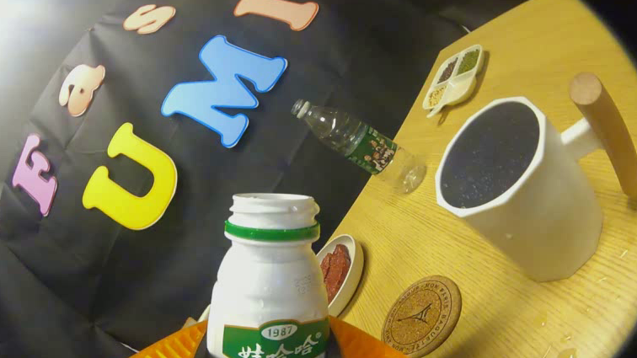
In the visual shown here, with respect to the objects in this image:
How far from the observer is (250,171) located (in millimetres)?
668

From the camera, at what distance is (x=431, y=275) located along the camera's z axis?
27.4cm

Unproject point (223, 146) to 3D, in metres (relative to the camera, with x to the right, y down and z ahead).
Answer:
(-0.234, -0.099, 0.661)

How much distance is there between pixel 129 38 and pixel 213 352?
0.97 metres

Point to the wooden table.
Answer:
[508,334]

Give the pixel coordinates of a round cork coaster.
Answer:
[421,315]

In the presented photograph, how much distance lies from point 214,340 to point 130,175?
71.8 cm

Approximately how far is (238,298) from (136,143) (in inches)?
28.63

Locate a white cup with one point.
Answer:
(521, 186)

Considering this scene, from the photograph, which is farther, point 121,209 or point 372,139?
point 121,209

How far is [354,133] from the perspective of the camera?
1.331 feet

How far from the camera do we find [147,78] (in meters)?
0.63

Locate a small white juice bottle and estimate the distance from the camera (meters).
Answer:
(268, 317), 0.085 meters

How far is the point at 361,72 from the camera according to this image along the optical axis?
70.2cm

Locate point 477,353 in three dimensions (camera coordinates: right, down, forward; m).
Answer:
(0.137, 0.147, 0.147)

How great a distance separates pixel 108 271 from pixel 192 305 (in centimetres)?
29.5

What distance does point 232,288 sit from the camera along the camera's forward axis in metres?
0.09

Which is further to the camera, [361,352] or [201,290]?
[201,290]

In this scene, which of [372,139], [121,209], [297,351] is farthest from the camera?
[121,209]

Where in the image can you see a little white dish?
(338, 272)

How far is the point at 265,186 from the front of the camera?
670mm

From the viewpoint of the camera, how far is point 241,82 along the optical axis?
667 millimetres

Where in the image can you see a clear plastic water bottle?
(358, 142)
